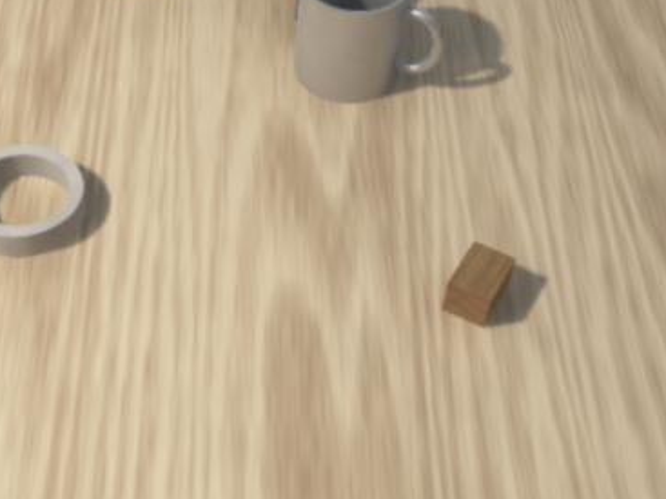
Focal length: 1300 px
Operator: what depth is the mug near (x=356, y=40) at
Report lengths in centimetres. A rough figure will do. Number only.
Robot: 105
Operator: how far away is the spot at pixel (x=17, y=358) from the camera in this shot
Report lengths in centimetres. A rough figure will do. Number only.
Robot: 90
Operator: What distance is the block near (x=478, y=283) from the camera at, in centimetres? A rough figure will do. Number only.
Robot: 94
Operator: I want to know how far the spot at pixel (x=450, y=282) is from the camera. Report lengths in centimetres. A rough figure will do. Number only.
Robot: 94
Operator: Depth of the spot at pixel (x=496, y=264) from the viewer, in centimetres? A rough figure will do. Number only.
Robot: 95
Operator: From the camera, how far is the spot at pixel (x=305, y=227), in centimetres? A rough figure will do. Number only.
Robot: 100
